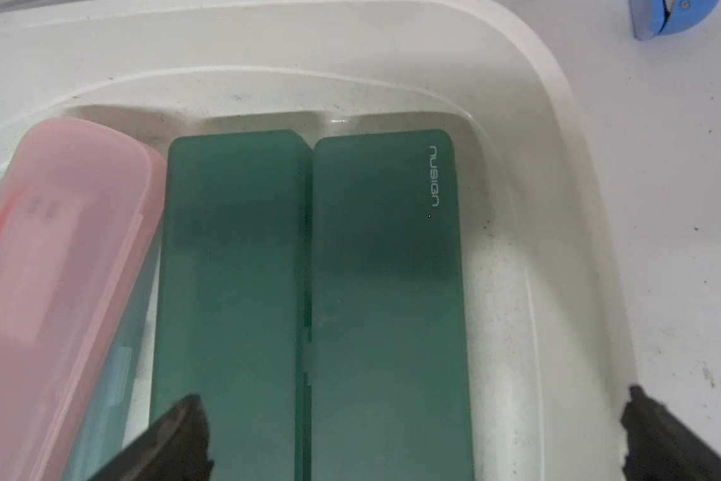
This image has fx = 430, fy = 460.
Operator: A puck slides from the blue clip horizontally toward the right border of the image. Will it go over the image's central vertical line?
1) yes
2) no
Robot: 2)
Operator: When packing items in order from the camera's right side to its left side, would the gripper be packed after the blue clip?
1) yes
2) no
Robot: 1)
